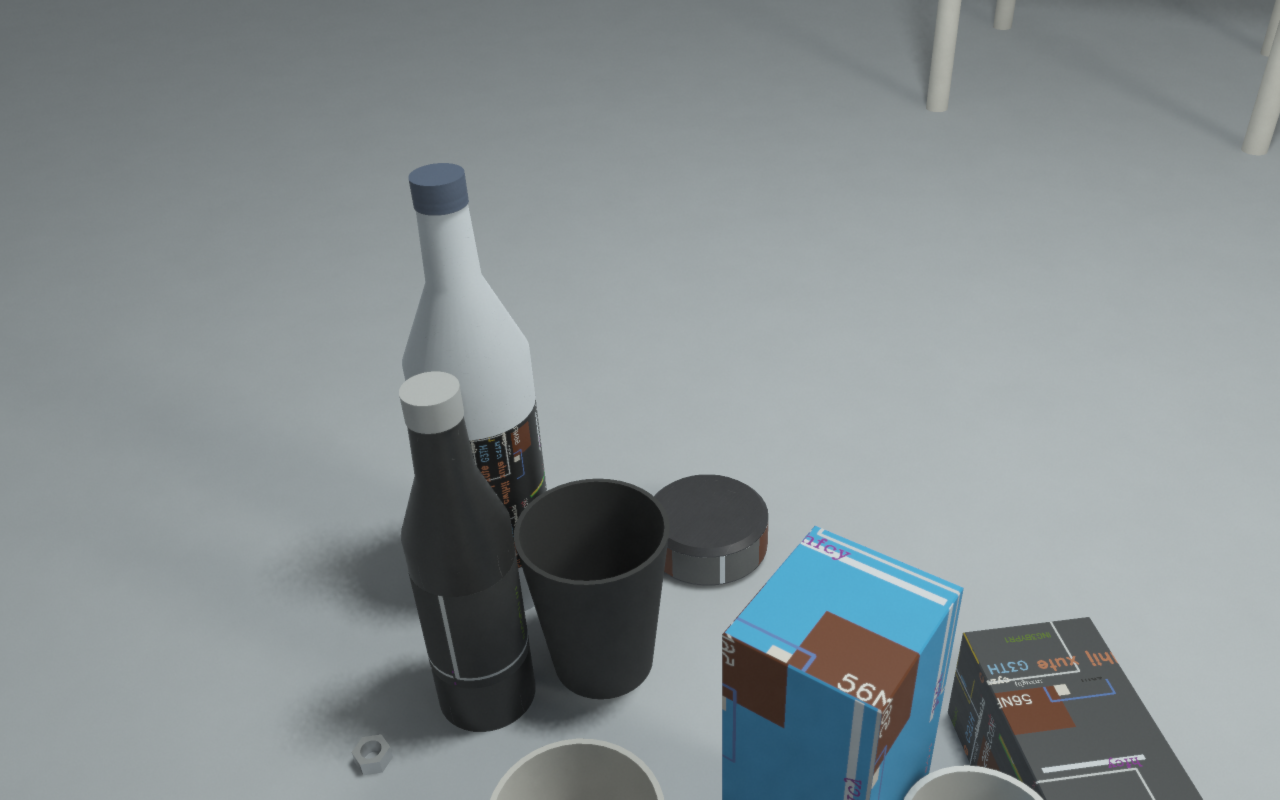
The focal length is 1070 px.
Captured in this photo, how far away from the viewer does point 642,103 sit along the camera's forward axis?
1.490m

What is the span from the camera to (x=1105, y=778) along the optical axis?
52.0 cm

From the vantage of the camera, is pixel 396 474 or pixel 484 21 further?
pixel 484 21

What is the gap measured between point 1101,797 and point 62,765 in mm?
578

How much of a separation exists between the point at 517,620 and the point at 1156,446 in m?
0.529

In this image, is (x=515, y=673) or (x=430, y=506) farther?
(x=515, y=673)

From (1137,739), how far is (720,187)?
846 millimetres

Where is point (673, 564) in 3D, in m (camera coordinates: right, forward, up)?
(0.023, 0.727, -0.112)

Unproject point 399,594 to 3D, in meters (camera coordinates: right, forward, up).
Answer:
(-0.166, 0.739, -0.134)

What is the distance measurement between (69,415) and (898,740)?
787 millimetres

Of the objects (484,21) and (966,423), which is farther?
(484,21)

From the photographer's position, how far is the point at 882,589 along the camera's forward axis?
17.89 inches

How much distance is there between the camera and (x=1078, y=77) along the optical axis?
59.04 inches

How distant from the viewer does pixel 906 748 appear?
0.463 meters

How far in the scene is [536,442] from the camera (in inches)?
26.30

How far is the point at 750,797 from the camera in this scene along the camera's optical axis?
489 millimetres

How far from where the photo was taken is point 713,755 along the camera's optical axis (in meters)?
0.623

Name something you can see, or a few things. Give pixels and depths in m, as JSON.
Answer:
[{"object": "nut", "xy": [370, 747], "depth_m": 0.632}, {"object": "can", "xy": [713, 529], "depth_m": 0.728}]
